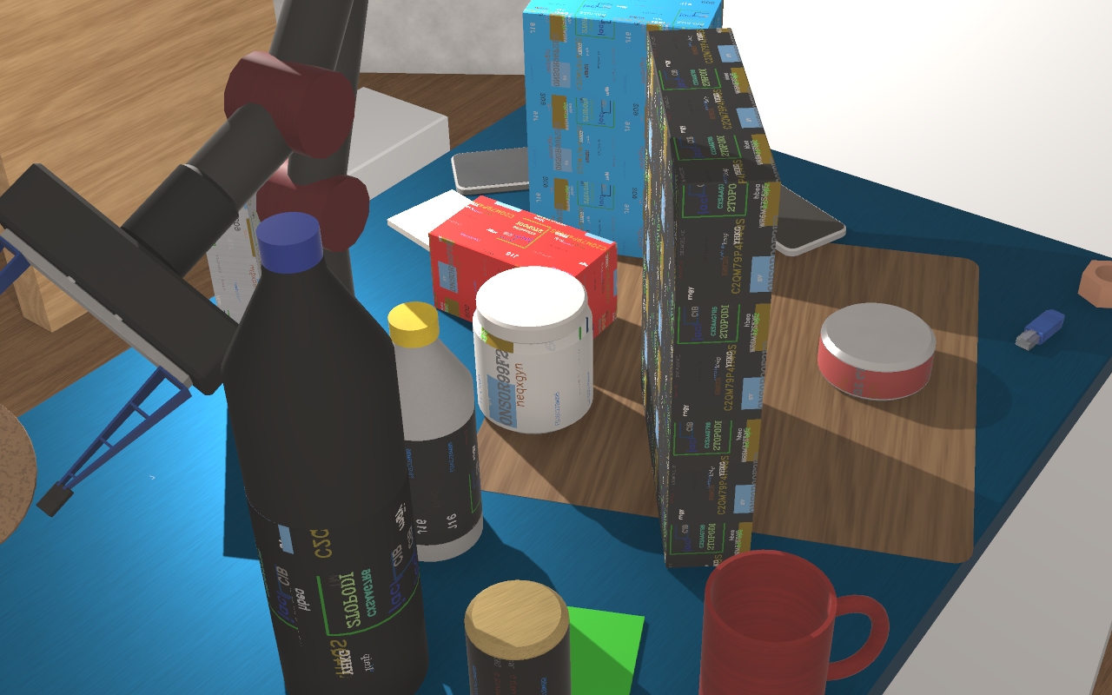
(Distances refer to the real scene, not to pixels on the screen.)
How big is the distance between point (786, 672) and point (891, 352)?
0.353 metres

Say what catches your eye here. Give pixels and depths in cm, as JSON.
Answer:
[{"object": "plug", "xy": [1041, 329], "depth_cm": 110.3}, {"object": "mug", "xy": [777, 613], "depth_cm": 82.9}]

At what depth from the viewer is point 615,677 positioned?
0.848m

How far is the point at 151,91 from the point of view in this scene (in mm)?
2664

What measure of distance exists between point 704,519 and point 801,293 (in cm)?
33.0

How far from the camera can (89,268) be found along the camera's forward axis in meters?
0.794

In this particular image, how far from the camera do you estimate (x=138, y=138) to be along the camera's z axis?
267.8 centimetres

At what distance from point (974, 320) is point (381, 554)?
58.0 cm

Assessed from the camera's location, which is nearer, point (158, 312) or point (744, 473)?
point (158, 312)

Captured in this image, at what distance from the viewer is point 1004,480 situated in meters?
0.983

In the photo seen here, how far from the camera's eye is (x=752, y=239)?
773 millimetres

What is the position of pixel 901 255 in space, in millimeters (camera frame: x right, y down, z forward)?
(294, -78, 1211)

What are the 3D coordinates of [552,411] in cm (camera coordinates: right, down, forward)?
(-0.2, 4.6, 101.5)

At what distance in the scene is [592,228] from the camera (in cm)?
121.2

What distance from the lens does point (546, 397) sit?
100.6 cm

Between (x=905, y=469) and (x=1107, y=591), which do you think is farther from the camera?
(x=1107, y=591)

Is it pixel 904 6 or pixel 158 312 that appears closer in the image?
pixel 158 312

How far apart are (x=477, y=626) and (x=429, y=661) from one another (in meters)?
0.169
